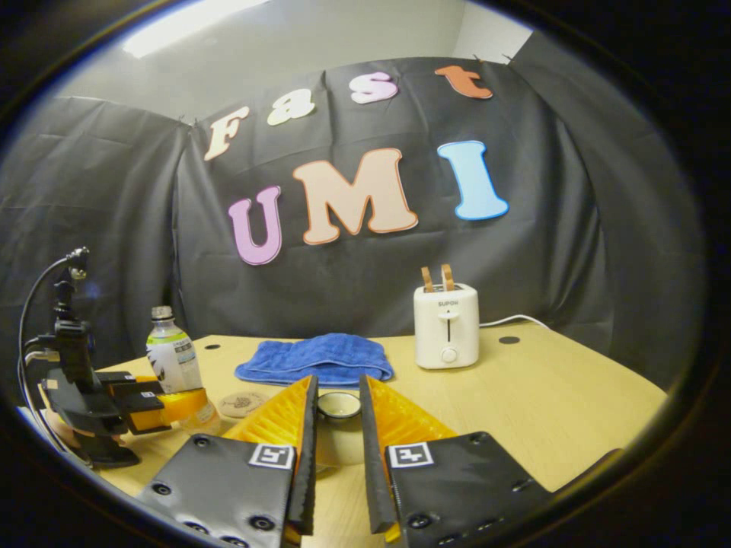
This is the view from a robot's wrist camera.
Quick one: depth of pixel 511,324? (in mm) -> 699 mm
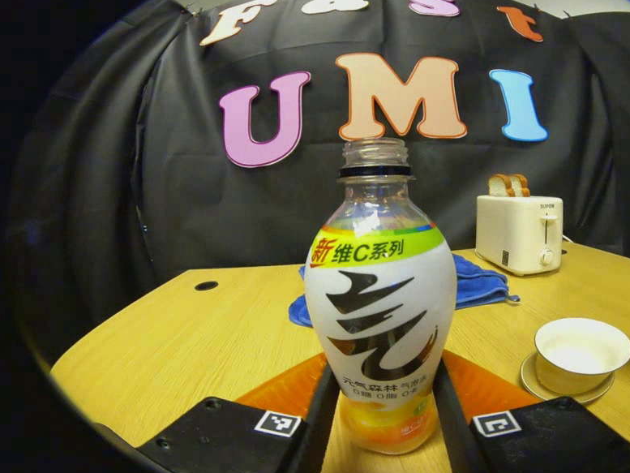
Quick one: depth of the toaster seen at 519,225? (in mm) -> 390 mm
